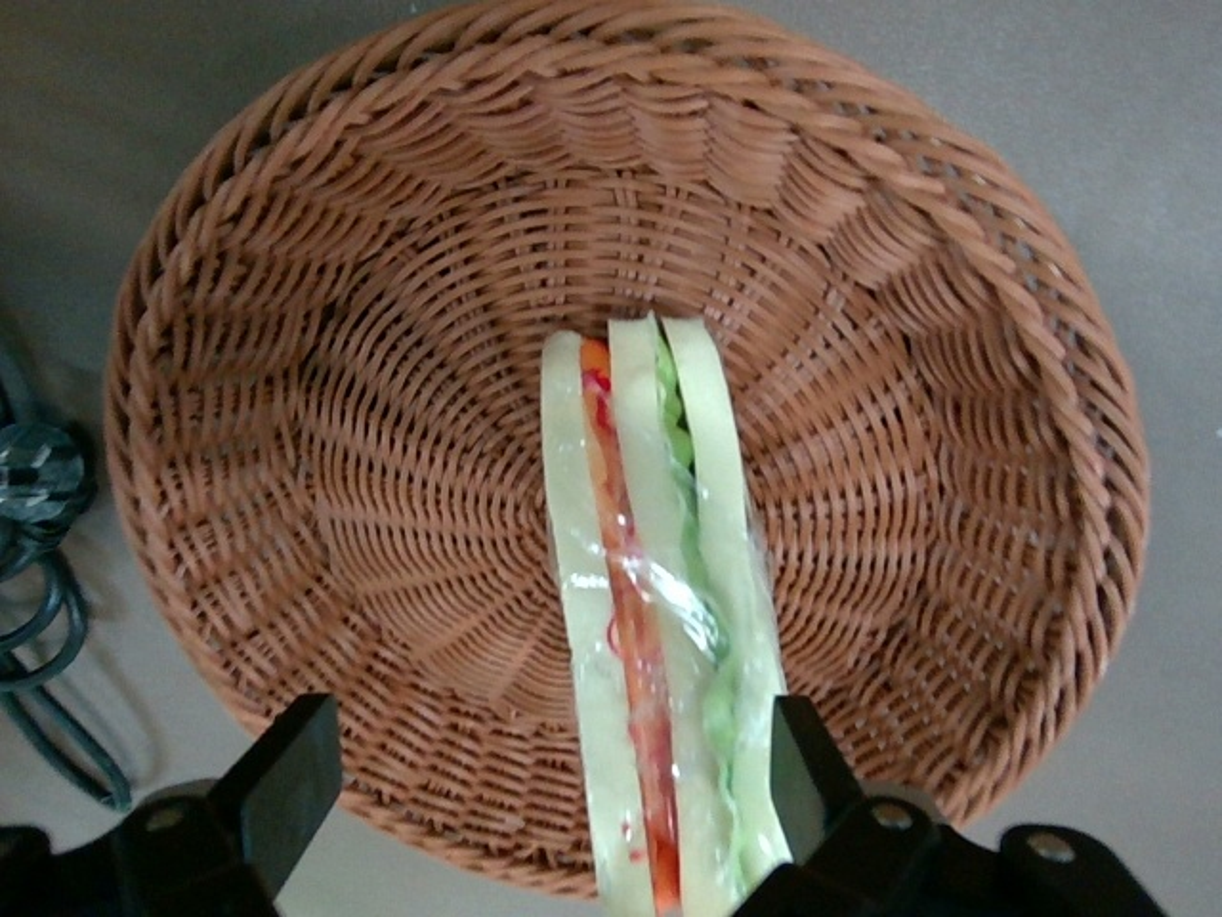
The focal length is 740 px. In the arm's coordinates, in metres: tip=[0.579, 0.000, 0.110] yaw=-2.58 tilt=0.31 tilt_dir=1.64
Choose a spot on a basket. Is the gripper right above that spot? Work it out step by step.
Basket: pixel (344, 383)
Spot straight below the gripper: (573, 665)
Error right in the image ~ -0.091 m
Error up in the image ~ 0.039 m
Image right, in the arm's axes = (cos(yaw), sin(yaw)) = (cos(-2.58), sin(-2.58)) = (-0.846, -0.533)
Image up, in the arm's axes = (-sin(yaw), cos(yaw)) = (0.533, -0.846)
Move = error right * image right + error up * image up = -0.091 * (-0.846, -0.533) + 0.039 * (0.533, -0.846) = (0.098, 0.016) m
New position = tip + move = (0.579, 0.000) + (0.098, 0.016) = (0.677, 0.016) m
Distance to move = sqrt(0.098**2 + 0.016**2) = 0.099 m
Lined up (within 0.02 m)? 0.099 >= 0.02, so no
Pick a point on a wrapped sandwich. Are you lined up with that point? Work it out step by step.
Wrapped sandwich: pixel (650, 612)
Spot straight below the gripper: (573, 665)
Error right in the image ~ 0.017 m
Error up in the image ~ 0.010 m
Image right, in the arm's axes = (cos(yaw), sin(yaw)) = (cos(-2.58), sin(-2.58)) = (-0.846, -0.533)
Image up, in the arm's axes = (-sin(yaw), cos(yaw)) = (0.533, -0.846)
Move = error right * image right + error up * image up = 0.017 * (-0.846, -0.533) + 0.010 * (0.533, -0.846) = (-0.009, -0.018) m
New position = tip + move = (0.579, 0.000) + (-0.009, -0.018) = (0.570, -0.018) m
Distance to move = sqrt((-0.009)**2 + (-0.018)**2) = 0.02012 m
Lined up (within 0.02 m)? 0.02012 >= 0.02, so no
